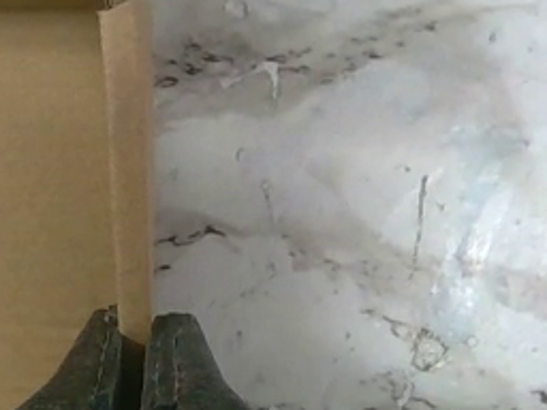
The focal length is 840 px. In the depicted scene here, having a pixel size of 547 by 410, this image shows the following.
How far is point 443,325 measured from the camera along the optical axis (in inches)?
8.42

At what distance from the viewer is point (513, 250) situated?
214 millimetres

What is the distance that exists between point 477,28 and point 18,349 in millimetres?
137

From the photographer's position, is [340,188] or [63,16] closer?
[63,16]

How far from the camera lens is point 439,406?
0.213 meters

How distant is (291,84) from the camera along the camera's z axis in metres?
0.222

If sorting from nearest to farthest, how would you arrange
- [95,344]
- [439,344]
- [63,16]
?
[95,344] → [63,16] → [439,344]

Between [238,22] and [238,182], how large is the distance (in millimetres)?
43

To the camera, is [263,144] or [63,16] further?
[263,144]

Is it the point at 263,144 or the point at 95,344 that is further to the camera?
the point at 263,144

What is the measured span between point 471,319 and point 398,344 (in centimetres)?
1.9

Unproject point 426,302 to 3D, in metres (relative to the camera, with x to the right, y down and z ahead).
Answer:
(0.038, 0.024, 0.215)

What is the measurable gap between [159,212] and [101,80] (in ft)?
0.249

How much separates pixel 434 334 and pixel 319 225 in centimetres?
3.9

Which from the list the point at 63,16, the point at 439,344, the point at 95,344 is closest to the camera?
the point at 95,344

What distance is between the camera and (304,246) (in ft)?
0.717

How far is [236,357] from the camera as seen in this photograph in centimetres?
21.8

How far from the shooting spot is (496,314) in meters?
0.213

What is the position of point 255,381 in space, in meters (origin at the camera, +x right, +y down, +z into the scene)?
(-0.005, 0.046, 0.217)

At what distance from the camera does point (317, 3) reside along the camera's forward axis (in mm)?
223

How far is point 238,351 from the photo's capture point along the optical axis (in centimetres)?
21.8

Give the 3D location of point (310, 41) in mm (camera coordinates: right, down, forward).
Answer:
(9, -42, 222)
